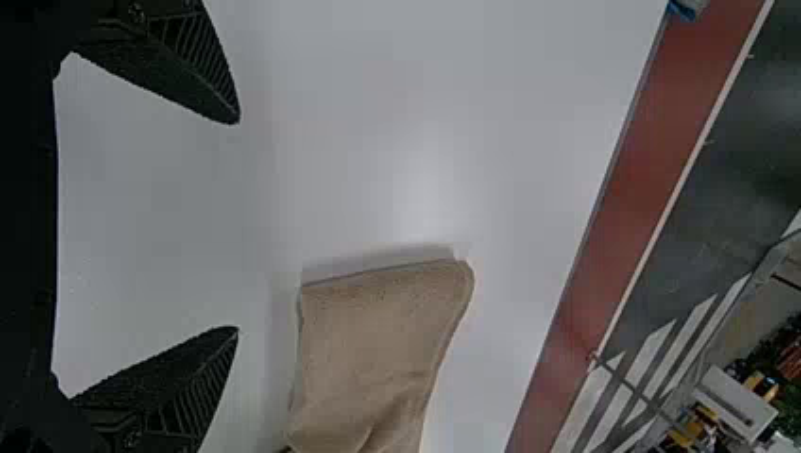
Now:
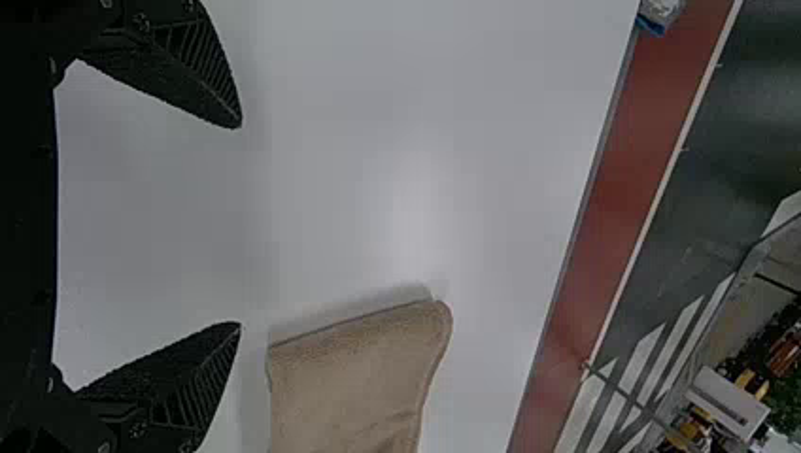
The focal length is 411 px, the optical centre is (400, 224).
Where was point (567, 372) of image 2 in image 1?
[574, 362]
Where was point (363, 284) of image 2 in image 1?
[391, 234]
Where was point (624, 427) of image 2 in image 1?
[627, 421]
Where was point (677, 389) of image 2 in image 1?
[684, 387]
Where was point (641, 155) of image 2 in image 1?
[662, 147]
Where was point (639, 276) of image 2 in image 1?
[652, 270]
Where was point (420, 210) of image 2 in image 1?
[449, 165]
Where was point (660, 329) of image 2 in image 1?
[670, 325]
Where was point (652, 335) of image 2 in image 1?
[662, 330]
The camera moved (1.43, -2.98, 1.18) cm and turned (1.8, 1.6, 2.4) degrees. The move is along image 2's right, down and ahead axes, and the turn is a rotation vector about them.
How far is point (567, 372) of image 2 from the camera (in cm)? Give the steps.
Same point in image 1: (574, 362)
Lens distortion: small
With the camera's turn undone = (574, 362) rotated by (-1.8, -1.6, -2.4) degrees = (568, 368)
Parallax in y = 368 - 372 = -4 px, too small to triangulate
Depth ≈ 322.4 cm
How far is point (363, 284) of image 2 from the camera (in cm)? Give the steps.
Same point in image 1: (391, 234)
Lens distortion: small
With the camera's turn undone = (391, 234) rotated by (-1.8, -1.6, -2.4) degrees = (380, 248)
Parallax in y = 248 - 284 = -36 px
Pixels from centre = 248 - 224 = 24 px
Depth = (focal length * move down - pixels from centre * move ahead) / parallax = (411 * (-2.98) - 24 * 1.18) / (-36) = (-1224.78 - 28.32) / (-36) = -1253.1 / (-36) = 34.8 cm
